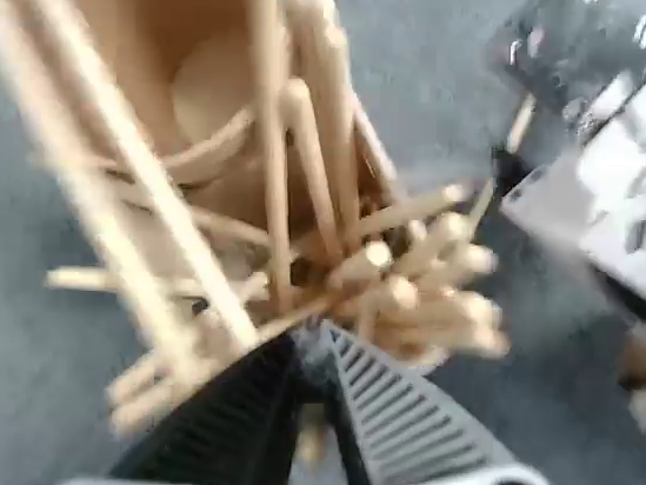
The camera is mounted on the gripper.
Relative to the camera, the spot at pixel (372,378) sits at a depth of 4 inches.
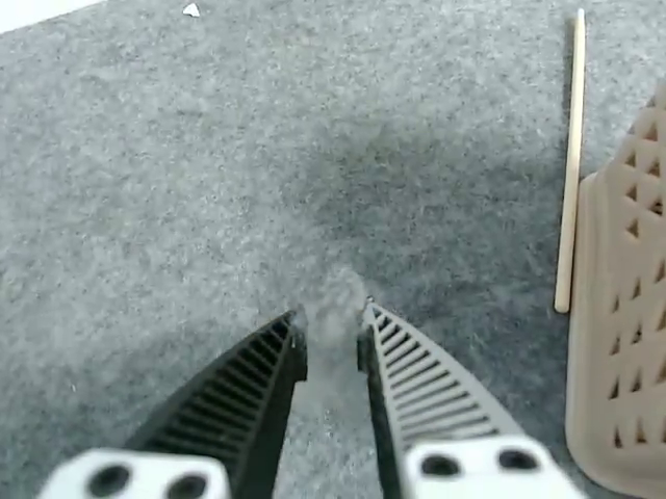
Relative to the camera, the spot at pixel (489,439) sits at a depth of 3 inches.
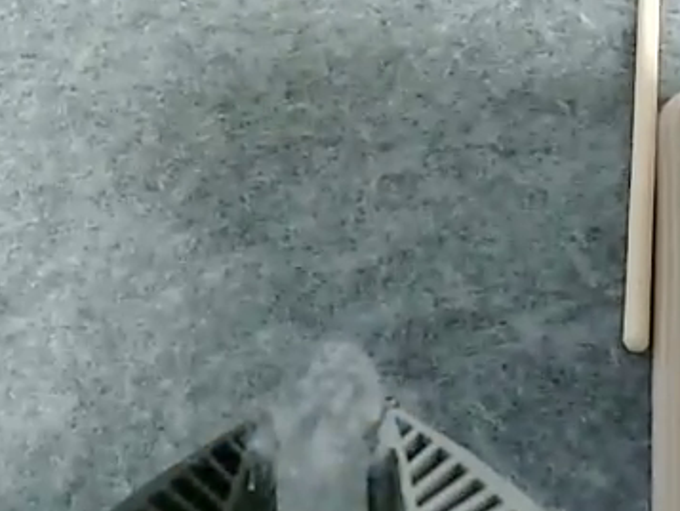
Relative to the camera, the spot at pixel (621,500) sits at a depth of 7 inches.
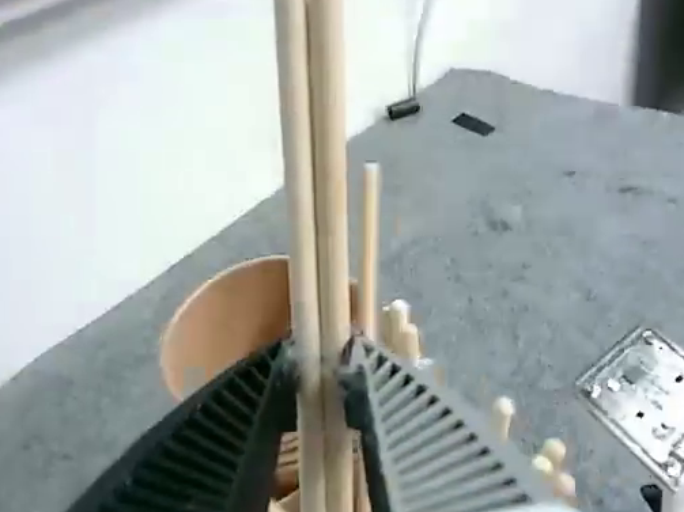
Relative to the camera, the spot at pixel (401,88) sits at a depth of 27 inches.
